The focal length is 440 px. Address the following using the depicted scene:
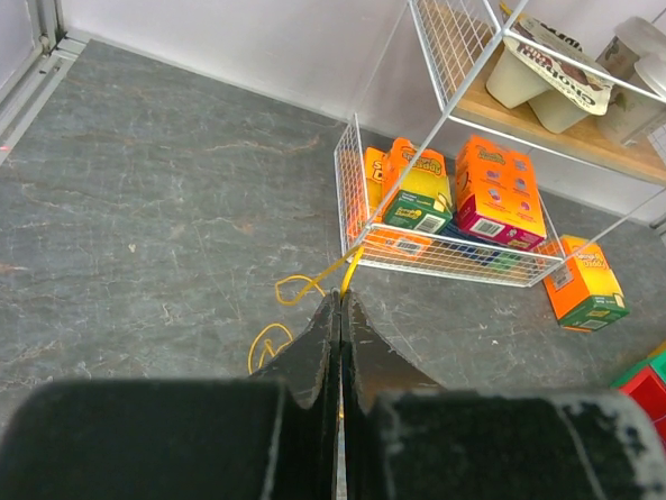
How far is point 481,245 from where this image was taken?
1.792ft

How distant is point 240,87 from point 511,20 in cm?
48.4

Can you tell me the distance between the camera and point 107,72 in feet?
1.96

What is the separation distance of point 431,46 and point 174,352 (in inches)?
15.24

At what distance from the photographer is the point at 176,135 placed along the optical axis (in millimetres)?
577

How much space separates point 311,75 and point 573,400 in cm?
71.9

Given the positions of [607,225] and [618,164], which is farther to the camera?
[607,225]

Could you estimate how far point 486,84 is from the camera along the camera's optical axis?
396mm

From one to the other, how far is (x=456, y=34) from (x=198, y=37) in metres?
0.40

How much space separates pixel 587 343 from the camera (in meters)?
0.63

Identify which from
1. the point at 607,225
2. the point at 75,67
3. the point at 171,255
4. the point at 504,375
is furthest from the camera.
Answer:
the point at 607,225

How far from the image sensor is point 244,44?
653mm

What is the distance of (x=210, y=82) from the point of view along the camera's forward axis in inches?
26.00

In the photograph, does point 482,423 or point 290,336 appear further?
point 290,336

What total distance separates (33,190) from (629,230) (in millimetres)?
994

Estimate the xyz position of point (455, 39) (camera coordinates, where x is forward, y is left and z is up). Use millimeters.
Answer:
(422, -119, 205)

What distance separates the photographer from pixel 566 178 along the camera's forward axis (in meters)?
0.84

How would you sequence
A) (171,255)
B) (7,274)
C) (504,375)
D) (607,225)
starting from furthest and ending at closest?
(607,225)
(504,375)
(171,255)
(7,274)

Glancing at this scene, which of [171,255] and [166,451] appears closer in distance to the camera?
[166,451]

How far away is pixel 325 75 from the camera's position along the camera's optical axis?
2.261 ft

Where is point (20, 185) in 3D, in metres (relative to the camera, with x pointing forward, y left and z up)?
(0.462, 0.324, 0.066)

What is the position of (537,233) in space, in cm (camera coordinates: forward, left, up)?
(53.8, -25.5, 2.1)

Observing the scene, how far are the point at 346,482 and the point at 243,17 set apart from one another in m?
0.68
